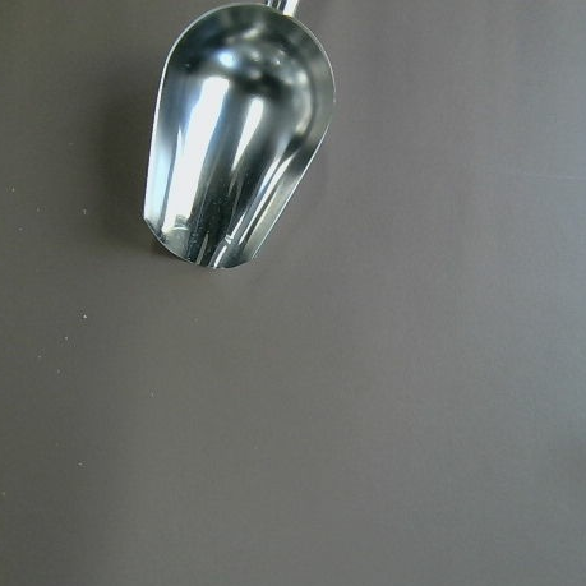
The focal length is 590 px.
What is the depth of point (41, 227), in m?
0.35
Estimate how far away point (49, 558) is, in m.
0.34
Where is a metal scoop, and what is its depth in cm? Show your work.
Position in the image: (244, 107)
Edges: (156, 116), (318, 145)
Span in the image = sqrt((318 - 156)^2 + (145 - 116)^2) = 165 px
True span ≈ 9.4 cm
Distance = focal length * true span / span in the image = 590 * 9.4 / 165 = 33.6 cm
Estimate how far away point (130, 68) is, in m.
0.36
